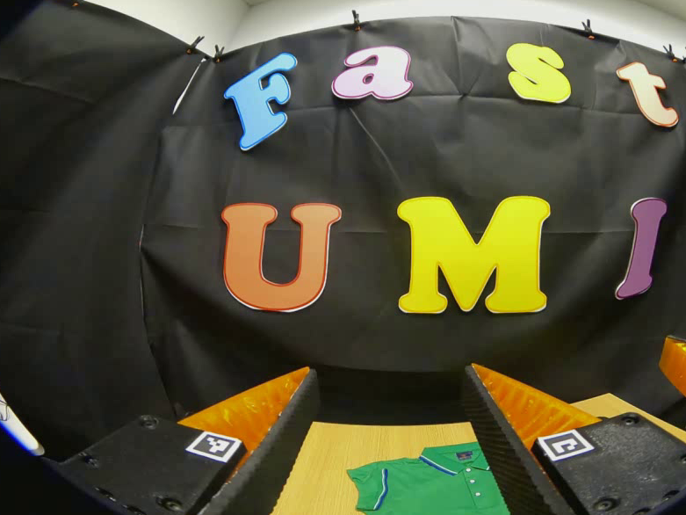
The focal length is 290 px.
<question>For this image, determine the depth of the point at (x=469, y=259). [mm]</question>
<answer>The camera is 529 mm from the point at (x=469, y=259).</answer>
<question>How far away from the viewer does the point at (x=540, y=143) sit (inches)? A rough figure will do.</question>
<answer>18 in or so.</answer>
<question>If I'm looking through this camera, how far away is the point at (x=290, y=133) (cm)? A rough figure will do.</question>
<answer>The camera is 64 cm from the point at (x=290, y=133).</answer>
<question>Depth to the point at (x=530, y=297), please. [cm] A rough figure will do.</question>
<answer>Maybe 49 cm.</answer>
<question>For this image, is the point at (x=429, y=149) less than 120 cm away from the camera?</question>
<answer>yes</answer>
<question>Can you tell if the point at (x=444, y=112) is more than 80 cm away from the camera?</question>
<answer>no</answer>
